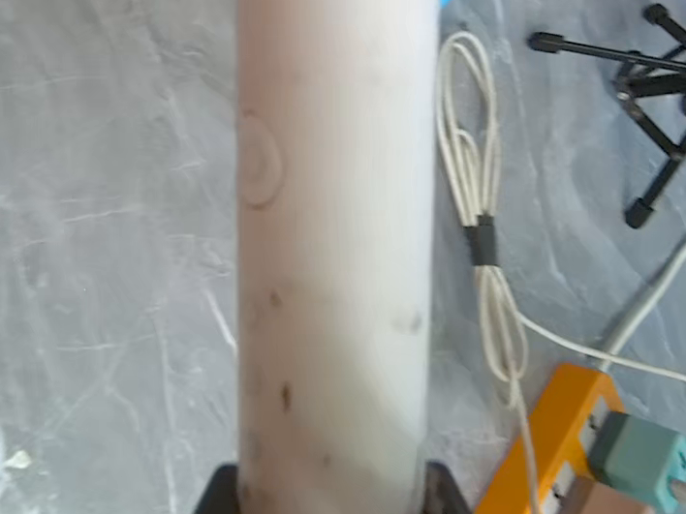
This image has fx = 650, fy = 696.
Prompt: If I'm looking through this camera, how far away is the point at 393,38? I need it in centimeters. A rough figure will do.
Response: Roughly 7cm from the viewpoint.

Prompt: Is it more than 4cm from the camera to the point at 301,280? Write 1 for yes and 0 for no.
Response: 1

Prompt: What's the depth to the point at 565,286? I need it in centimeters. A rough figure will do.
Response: 47cm.

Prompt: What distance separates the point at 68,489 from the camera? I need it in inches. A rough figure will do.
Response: Estimated at 11in.

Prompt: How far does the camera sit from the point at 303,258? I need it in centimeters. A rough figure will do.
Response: It's roughly 7cm from the lens.

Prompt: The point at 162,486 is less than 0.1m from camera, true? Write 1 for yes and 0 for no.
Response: 0

